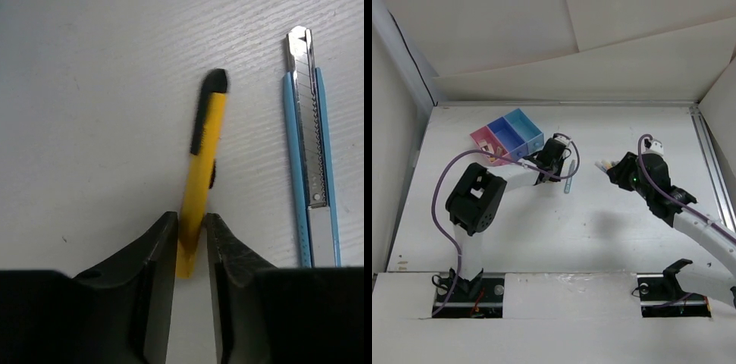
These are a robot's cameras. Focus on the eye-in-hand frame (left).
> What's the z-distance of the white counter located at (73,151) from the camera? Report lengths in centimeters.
About 14.8 centimeters
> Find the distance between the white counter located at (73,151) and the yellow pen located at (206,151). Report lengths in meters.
About 0.067 meters
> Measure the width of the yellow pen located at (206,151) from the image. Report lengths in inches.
About 0.5 inches
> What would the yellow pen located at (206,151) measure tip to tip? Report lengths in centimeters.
About 10.5 centimeters
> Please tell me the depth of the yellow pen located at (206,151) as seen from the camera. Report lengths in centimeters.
About 14.1 centimeters
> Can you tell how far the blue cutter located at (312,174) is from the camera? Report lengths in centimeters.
About 13.9 centimeters
